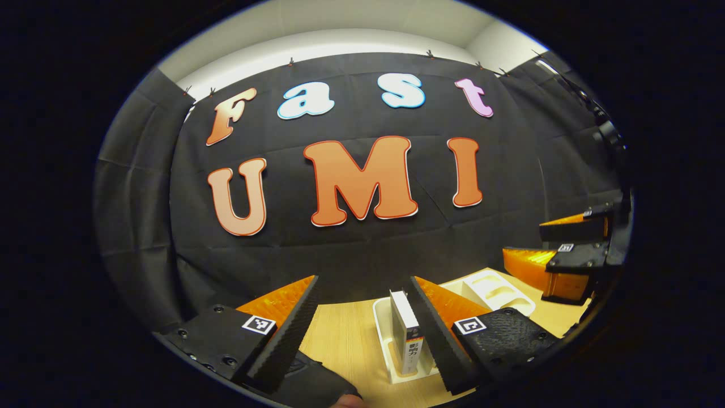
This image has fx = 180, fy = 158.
**Question:** Is the wooden table at column 345, row 340 set back farther from the camera than the spot at column 270, row 151?
**Answer:** No

**Question:** camera to the spot at column 235, row 126 distance pls
**Answer:** 59.6 cm

**Question:** distance camera the spot at column 241, row 104
**Answer:** 59.4 cm

**Question:** depth of the spot at column 369, row 103
**Answer:** 60.0 cm

**Question:** Tell me how far into the scene the spot at column 247, row 282 sits, measured from the camera.
**Answer:** 64.1 cm

**Question:** Next, the distance between the spot at column 369, row 103 and the wooden table at column 345, row 340.
**Answer:** 94.9 cm

**Question:** If I drew a straight line from the spot at column 270, row 151 to the spot at column 235, row 126, how long would it be?
**Answer:** 28.1 cm

**Question:** what is distance of the spot at column 391, row 286 to the camera
**Answer:** 65.9 cm

